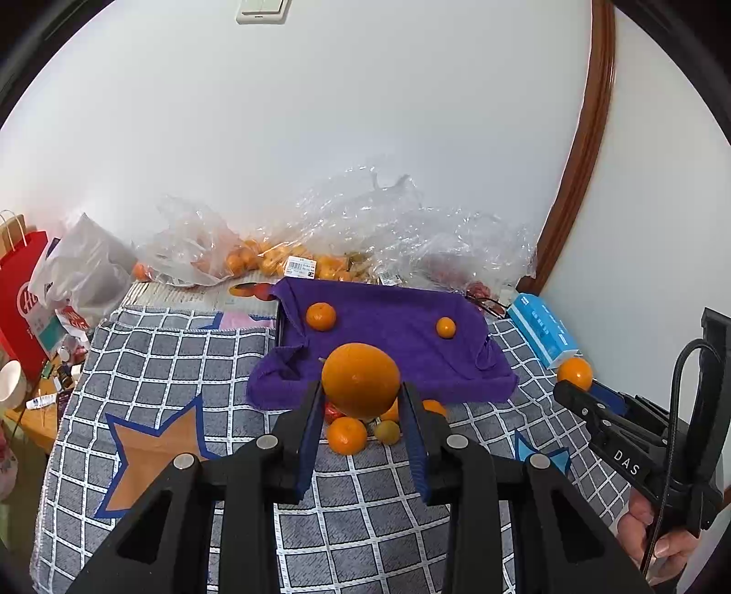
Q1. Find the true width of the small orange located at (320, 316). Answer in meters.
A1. 0.042 meters.

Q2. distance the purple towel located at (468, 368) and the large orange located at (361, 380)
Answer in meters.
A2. 0.344 meters.

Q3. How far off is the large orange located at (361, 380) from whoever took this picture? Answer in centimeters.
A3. 10.2 centimeters.

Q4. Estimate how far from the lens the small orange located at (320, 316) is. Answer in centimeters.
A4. 38.1 centimeters.

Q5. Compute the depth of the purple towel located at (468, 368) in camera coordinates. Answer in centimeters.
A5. 39.9 centimeters.

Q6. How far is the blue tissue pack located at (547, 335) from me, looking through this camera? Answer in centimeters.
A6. 43.4 centimeters.

